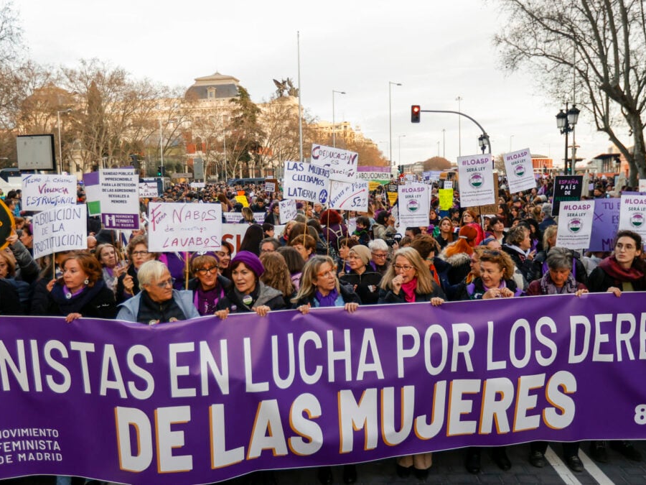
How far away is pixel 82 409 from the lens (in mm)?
3833

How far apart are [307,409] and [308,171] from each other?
4822 mm

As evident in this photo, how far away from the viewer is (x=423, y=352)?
4.15m

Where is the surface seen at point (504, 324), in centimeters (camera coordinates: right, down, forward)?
(125, 57, 423)

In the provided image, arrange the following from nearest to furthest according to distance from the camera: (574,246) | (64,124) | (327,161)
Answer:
(574,246), (327,161), (64,124)

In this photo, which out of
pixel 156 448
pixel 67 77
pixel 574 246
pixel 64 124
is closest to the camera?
pixel 156 448

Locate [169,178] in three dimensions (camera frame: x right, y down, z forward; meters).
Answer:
(-18.37, -7.62, 72.87)

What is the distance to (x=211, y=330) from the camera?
389cm

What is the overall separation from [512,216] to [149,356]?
1241 cm

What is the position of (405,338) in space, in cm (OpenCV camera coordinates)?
(56, 65, 414)

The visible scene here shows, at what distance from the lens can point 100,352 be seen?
3.83 m

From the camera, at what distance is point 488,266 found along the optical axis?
469cm

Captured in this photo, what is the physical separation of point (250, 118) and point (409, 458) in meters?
72.0

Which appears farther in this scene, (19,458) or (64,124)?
(64,124)

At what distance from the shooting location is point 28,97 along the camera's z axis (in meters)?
51.8

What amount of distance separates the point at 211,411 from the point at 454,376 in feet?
5.40

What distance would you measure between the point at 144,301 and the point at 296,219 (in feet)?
19.2

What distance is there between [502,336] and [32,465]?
10.5ft

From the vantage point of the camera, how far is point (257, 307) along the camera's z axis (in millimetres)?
3965

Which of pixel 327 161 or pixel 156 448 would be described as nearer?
pixel 156 448

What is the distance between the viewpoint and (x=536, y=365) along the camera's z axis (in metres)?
4.26

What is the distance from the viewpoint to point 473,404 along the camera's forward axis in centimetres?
422

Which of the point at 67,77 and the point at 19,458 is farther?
the point at 67,77
